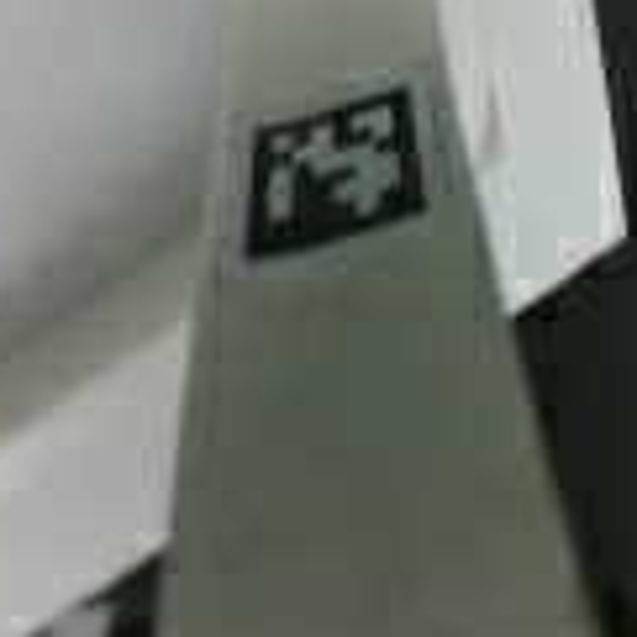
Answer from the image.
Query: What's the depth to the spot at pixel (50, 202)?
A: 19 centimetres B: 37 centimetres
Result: A
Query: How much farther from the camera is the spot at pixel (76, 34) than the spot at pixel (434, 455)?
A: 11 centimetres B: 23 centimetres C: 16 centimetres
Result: A
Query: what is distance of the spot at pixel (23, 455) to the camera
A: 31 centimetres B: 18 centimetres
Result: B
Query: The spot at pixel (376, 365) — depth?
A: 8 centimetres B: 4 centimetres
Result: A
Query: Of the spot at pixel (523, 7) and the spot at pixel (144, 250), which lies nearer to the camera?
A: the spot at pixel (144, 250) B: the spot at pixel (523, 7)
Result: B
